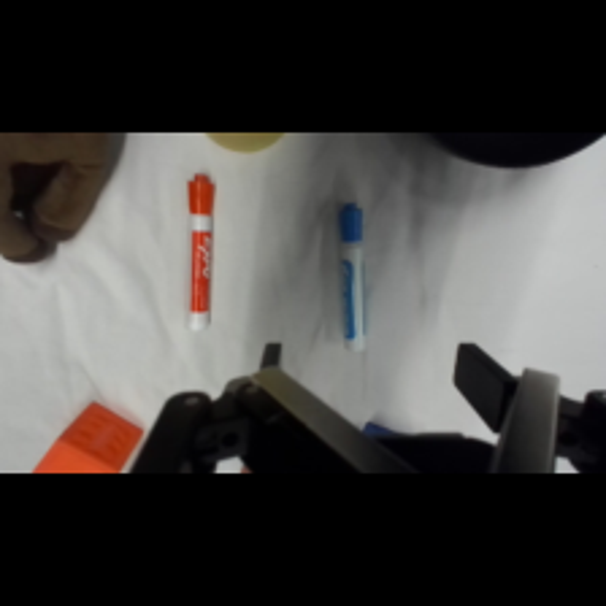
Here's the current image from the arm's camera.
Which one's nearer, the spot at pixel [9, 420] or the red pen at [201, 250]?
the red pen at [201, 250]
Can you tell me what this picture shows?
A robot gripper is above a white cloth with a red marker and a blue marker lying on it, with a hand at the upper left and an orange-red block at the lower left.
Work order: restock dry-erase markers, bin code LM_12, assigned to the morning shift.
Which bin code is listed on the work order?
LM_12
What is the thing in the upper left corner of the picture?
A person's hand
